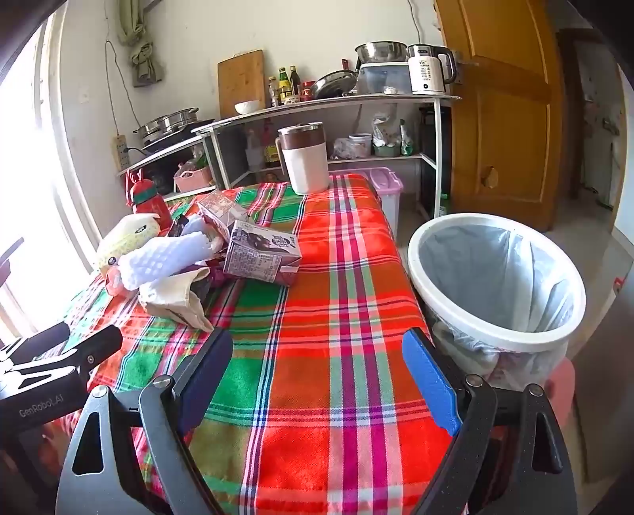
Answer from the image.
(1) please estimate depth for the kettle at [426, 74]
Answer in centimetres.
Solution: ~65.6 centimetres
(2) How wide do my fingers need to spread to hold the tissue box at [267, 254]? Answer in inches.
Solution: ~2.7 inches
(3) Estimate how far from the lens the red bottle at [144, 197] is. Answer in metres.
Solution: ~0.399 metres
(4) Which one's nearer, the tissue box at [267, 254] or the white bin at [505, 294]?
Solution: the tissue box
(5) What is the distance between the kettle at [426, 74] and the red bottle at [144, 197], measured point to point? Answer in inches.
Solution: ~40.5 inches
